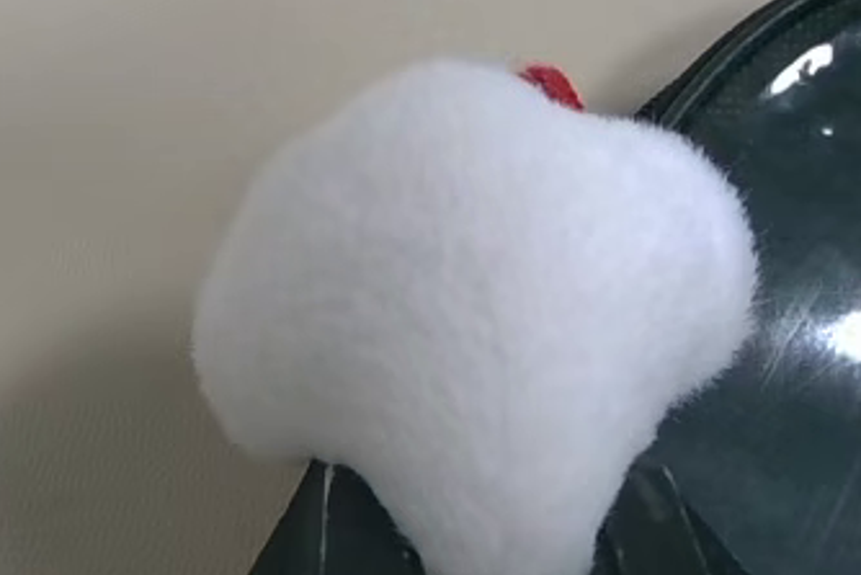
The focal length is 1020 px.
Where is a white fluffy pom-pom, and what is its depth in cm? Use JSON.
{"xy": [465, 321], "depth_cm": 6.9}
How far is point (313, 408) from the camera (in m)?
0.07
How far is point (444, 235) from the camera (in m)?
0.07
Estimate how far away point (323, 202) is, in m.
0.07
